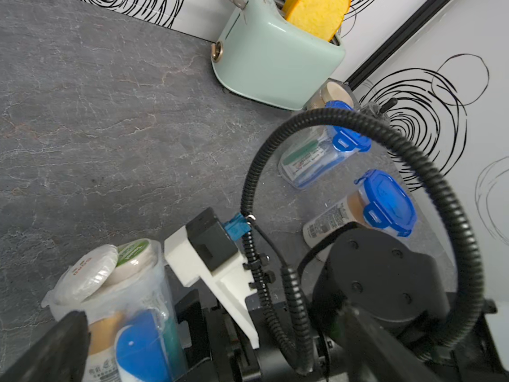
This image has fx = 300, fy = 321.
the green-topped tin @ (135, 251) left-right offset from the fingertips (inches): left: 2.1
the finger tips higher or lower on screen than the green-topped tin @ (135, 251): lower
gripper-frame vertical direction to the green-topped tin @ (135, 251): down
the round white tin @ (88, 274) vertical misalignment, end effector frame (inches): down: 2.4
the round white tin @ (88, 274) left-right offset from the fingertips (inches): left: 3.1
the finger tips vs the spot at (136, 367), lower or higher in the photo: higher
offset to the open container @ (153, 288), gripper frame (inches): left: 1.6, then down: 3.2, then forward: 3.2
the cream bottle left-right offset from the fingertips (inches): left: 2.6
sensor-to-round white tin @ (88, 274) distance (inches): 7.4
